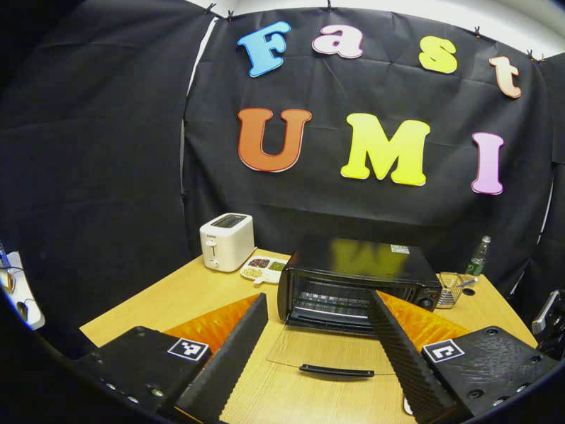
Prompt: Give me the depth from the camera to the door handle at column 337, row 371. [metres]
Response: 0.309 m

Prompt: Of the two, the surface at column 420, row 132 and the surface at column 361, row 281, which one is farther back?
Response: the surface at column 420, row 132

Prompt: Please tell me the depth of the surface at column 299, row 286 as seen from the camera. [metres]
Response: 0.475 m

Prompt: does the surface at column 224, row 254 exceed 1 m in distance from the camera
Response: no

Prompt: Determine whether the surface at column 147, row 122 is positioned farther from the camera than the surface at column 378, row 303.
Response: yes

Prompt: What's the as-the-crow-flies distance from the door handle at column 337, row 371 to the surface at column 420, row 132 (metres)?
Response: 0.881 m

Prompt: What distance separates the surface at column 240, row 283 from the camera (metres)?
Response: 0.623 m

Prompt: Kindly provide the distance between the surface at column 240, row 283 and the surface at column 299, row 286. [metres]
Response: 0.223 m

